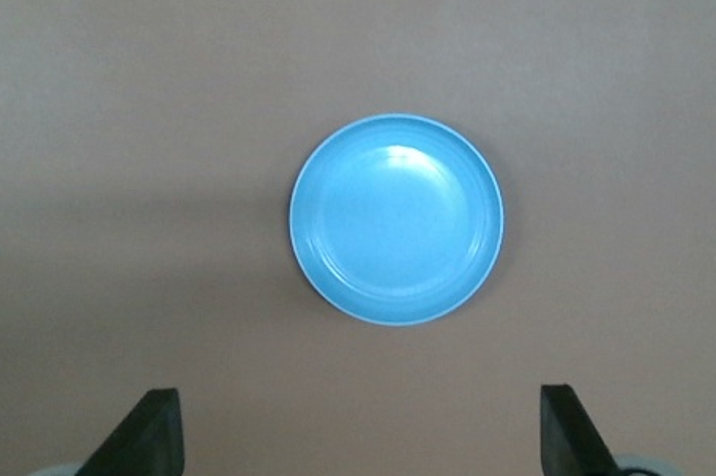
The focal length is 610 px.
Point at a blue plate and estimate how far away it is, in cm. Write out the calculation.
Pixel: (396, 218)
Edges: (289, 219), (503, 219)
Size in pixels = 503 − 289 = 214 px
Physical size ≈ 19.8 cm
Distance = focal length × physical size ÷ size in pixels = 610 × 19.8 ÷ 214 = 56.4 cm
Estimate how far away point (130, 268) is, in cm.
59.3
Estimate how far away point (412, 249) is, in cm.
58.2
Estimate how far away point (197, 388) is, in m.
0.603
